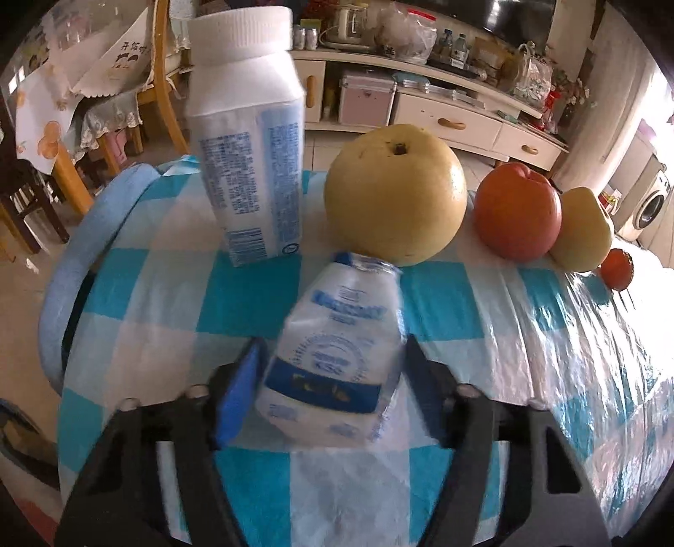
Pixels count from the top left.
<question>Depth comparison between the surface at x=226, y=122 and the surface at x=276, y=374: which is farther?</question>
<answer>the surface at x=276, y=374</answer>
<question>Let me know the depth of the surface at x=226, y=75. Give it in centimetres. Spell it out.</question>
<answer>six centimetres</answer>
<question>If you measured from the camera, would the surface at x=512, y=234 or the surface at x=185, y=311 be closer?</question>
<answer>the surface at x=185, y=311</answer>
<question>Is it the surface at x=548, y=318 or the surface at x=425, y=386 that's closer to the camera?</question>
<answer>the surface at x=425, y=386</answer>
